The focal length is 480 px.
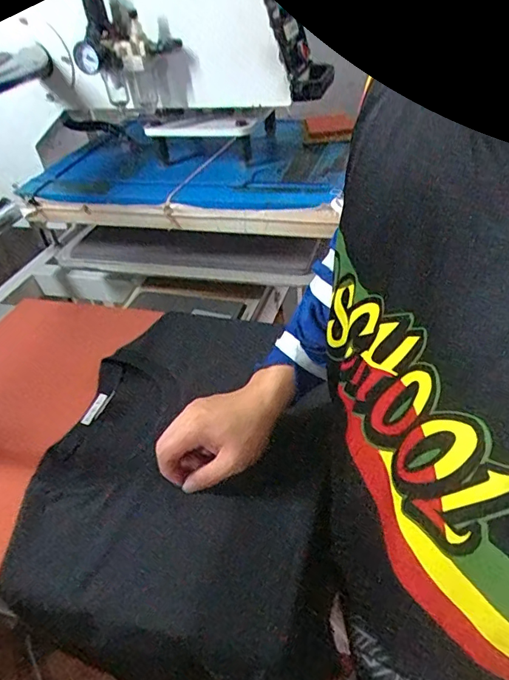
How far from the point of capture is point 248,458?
0.456m

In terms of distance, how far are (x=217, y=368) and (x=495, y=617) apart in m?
0.591

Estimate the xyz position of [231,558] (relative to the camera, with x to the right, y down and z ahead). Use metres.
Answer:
(-0.021, 0.206, 0.446)

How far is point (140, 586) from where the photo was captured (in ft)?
1.414

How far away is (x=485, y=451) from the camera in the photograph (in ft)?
0.623

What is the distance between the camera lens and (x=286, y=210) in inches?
28.23

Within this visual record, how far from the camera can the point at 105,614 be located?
41.4cm

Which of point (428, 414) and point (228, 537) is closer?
point (428, 414)

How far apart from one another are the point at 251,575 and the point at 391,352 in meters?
0.282

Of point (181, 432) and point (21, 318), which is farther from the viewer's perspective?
point (21, 318)

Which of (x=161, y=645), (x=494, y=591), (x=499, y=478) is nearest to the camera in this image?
(x=499, y=478)

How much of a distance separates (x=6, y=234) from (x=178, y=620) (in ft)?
2.902

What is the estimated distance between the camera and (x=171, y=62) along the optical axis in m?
0.727

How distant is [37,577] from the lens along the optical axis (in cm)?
42.9

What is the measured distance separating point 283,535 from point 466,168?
0.368m

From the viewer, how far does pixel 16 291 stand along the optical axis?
108.8 cm

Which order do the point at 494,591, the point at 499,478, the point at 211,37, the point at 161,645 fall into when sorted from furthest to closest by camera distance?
the point at 211,37 > the point at 161,645 > the point at 494,591 > the point at 499,478

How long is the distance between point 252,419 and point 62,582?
0.223 m

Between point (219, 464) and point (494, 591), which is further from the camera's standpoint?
point (219, 464)

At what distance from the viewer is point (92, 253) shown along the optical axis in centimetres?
89.9

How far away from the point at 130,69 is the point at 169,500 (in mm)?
606

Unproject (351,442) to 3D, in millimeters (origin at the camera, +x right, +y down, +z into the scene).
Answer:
(71, 75, 347)

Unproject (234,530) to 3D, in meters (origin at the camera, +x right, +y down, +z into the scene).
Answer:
(-0.019, 0.183, 0.457)
